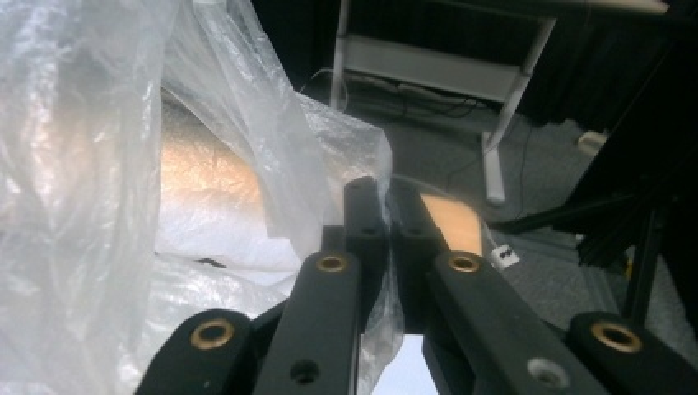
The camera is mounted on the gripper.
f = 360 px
Out of pixel (389,43) and pixel (451,114), the one further from the camera is pixel (451,114).
Measured from the camera, pixel (507,155) is 1.59 meters away.
Out of pixel (410,106) and pixel (628,227), the one further from the camera is pixel (410,106).
The camera is separated from pixel (325,35) by 1.48 meters.
